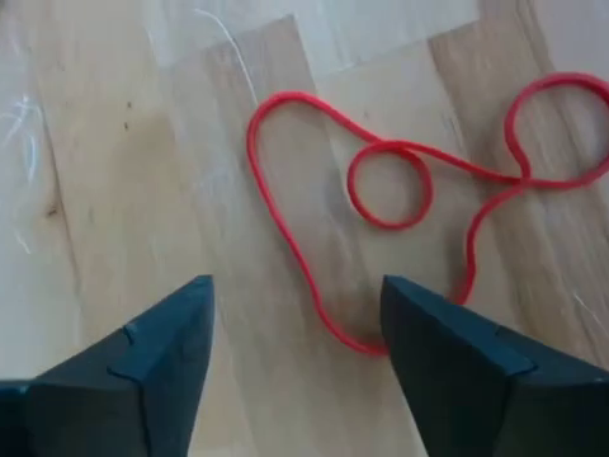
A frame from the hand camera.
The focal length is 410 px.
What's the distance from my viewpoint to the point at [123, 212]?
12.4 cm from the camera.
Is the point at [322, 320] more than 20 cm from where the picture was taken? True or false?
false
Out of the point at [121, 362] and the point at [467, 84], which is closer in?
I'd say the point at [121, 362].
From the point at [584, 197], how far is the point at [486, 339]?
5.1 cm or so.
